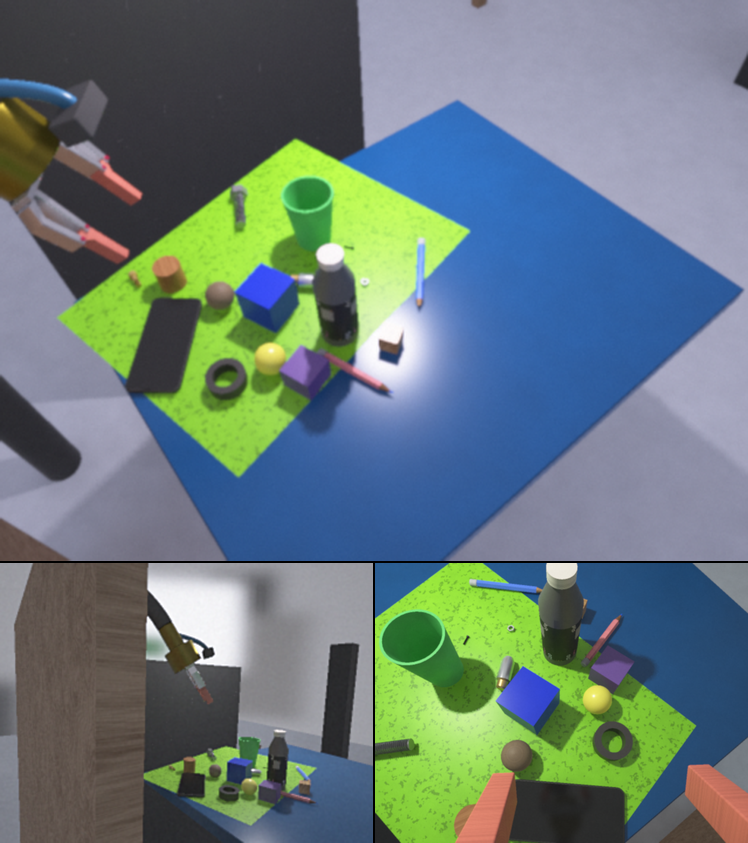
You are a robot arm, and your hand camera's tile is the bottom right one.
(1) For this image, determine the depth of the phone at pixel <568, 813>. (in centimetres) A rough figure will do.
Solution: Somewhere near 31 cm.
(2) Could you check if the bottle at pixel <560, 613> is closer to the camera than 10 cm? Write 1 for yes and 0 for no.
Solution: 0
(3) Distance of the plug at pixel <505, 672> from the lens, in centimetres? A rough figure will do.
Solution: 36 cm, roughly.
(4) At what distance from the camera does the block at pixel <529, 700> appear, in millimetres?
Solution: Somewhere near 305 mm.
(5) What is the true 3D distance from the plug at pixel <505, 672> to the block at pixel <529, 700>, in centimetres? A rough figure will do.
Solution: It comes to 8 cm.
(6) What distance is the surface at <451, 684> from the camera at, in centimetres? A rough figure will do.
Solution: The camera is 36 cm from the surface at <451, 684>.
